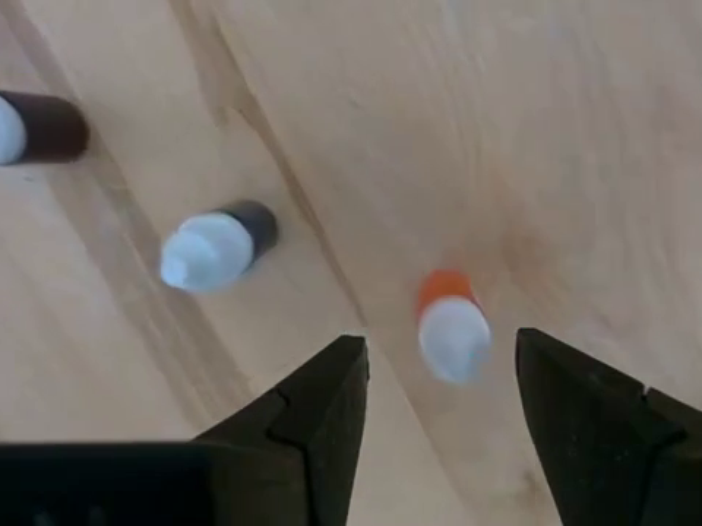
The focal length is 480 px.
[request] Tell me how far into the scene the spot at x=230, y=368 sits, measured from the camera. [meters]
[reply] 0.164 m
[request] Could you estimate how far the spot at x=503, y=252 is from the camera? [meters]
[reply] 0.143 m
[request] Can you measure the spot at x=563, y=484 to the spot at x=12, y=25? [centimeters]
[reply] 18.4 cm
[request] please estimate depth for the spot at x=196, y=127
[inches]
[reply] 5.7 in
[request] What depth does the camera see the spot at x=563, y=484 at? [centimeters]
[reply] 7.8 cm
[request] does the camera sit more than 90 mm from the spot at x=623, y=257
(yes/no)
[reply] yes
